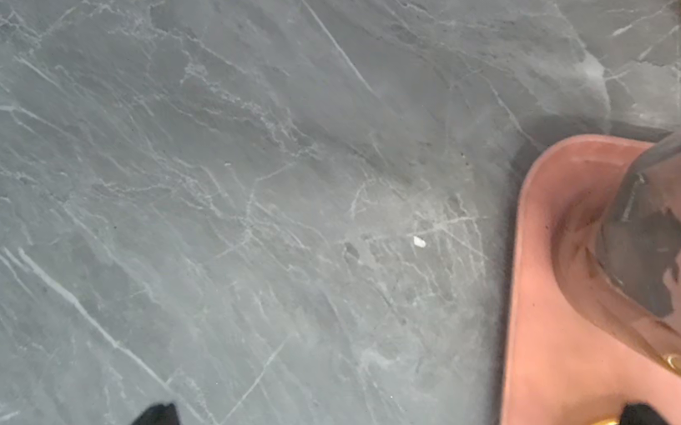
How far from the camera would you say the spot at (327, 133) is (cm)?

26.0 centimetres

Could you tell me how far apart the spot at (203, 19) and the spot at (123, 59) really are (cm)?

4.0 centimetres

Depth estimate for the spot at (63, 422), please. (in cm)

25.8 centimetres

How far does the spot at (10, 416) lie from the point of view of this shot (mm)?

259 millimetres

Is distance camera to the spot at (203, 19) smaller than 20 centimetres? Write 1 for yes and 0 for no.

0

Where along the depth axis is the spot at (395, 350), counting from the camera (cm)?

25.3 centimetres

